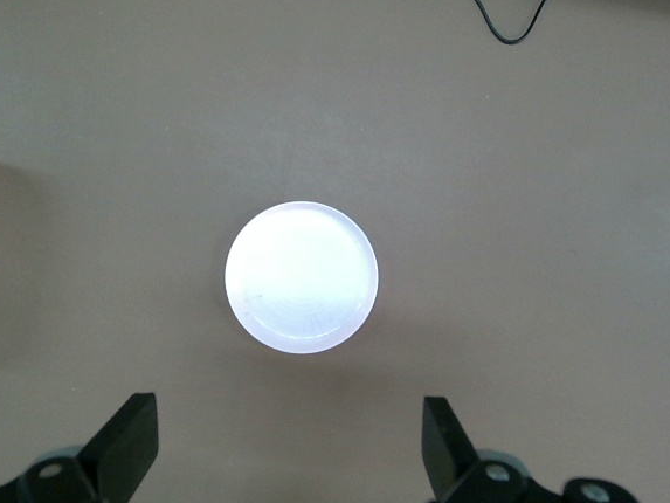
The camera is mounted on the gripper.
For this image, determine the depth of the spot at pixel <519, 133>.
approximately 564 mm
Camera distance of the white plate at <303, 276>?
approximately 563 mm
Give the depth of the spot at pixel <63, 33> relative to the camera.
approximately 543 mm
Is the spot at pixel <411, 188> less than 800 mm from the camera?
yep
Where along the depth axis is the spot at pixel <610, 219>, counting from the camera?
approximately 573 mm
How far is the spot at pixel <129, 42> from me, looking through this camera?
approximately 545 mm
